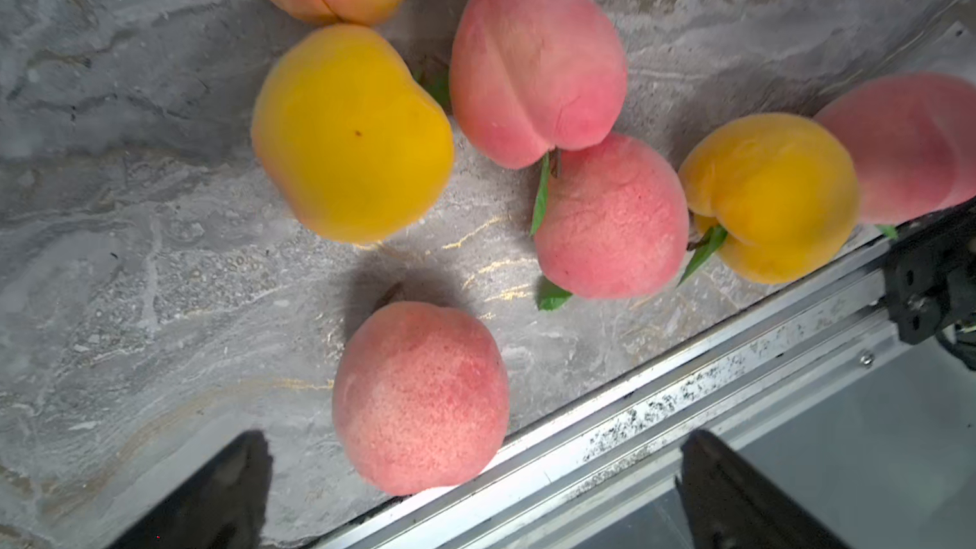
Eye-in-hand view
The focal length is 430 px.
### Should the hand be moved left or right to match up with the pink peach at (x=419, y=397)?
left

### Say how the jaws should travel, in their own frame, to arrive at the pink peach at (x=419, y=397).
2.4 cm to the left; 5.3 cm down; 6.2 cm forward

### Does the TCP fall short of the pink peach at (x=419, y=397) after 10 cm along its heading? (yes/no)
no

